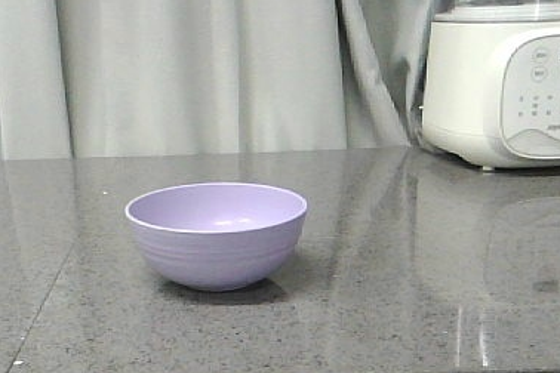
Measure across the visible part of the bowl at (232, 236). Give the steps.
True size: about 11.5 cm
Opposite edges: (134, 236), (298, 236)
Apparent size = 298 - 134 = 164 px
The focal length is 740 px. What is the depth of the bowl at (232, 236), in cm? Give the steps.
Depth = focal length * true size / apparent size = 740 * 11.5 / 164 = 51.9 cm
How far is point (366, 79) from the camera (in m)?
1.001
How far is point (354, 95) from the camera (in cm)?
102.2
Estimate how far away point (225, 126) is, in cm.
102.6
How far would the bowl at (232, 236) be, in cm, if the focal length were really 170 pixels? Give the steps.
Depth = focal length * true size / apparent size = 170 * 11.5 / 164 = 11.9 cm
